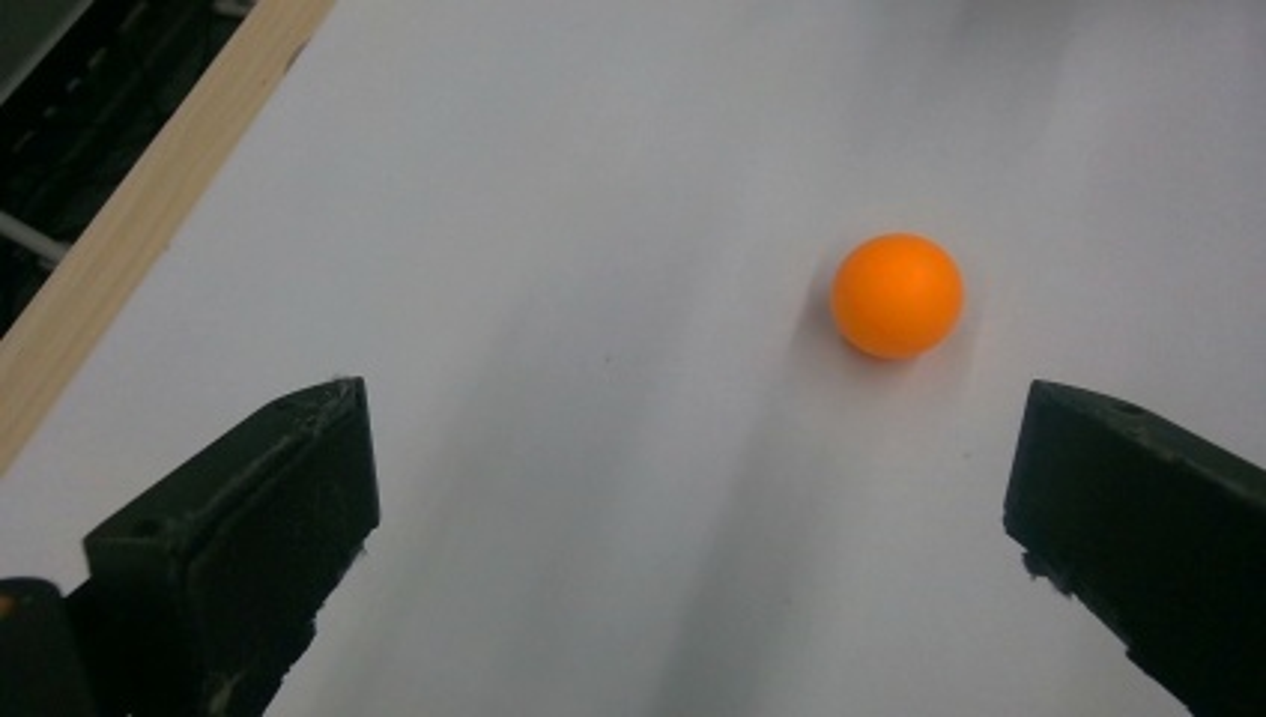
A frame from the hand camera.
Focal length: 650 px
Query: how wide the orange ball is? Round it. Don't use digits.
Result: Four centimetres.
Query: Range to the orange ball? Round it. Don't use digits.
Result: Twenty centimetres.
